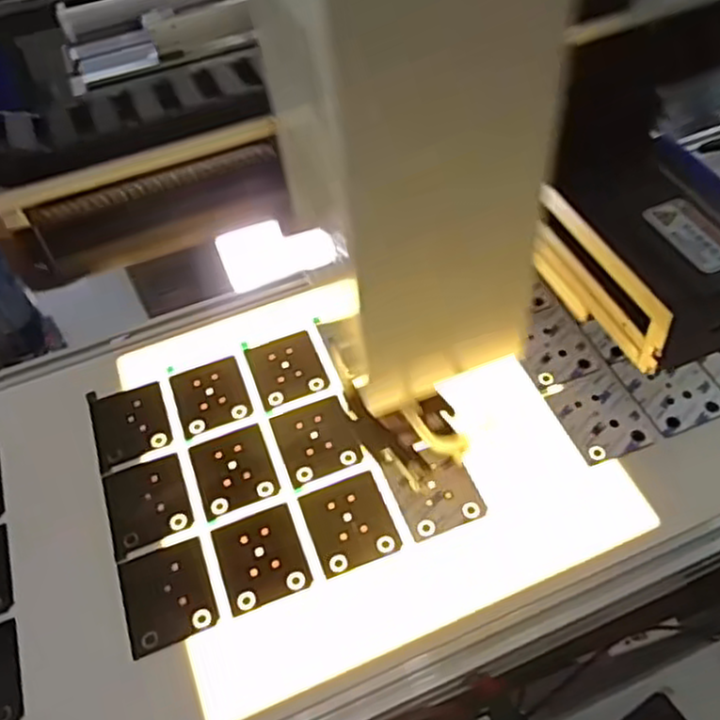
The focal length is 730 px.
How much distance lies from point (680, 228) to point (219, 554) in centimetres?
35.0

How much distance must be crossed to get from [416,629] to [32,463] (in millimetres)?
301

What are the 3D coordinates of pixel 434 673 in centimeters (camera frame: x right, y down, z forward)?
(4.4, 18.6, 43.1)

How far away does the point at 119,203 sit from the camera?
0.416m

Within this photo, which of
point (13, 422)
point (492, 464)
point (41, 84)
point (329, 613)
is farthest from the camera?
point (41, 84)

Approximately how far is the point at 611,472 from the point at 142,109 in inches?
18.00

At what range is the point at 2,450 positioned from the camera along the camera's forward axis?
21.42 inches

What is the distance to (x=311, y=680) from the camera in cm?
43.0

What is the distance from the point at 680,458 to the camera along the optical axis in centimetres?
48.8

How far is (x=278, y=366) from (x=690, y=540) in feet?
1.034

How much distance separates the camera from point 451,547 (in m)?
0.462

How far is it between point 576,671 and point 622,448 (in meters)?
0.188

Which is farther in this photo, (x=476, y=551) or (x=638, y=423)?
(x=638, y=423)

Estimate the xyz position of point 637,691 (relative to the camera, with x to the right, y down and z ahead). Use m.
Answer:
(0.209, 0.249, 0.539)

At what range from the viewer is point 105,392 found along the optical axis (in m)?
0.570

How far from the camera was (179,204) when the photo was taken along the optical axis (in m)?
0.446

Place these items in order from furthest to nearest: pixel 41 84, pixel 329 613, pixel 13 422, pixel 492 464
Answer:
pixel 41 84 → pixel 13 422 → pixel 492 464 → pixel 329 613

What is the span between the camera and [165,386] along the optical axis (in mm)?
565

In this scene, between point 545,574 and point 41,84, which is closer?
point 545,574

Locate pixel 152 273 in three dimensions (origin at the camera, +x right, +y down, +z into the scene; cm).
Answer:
(-19.8, -8.2, 70.4)

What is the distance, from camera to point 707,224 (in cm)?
42.6

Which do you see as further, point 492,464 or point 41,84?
point 41,84
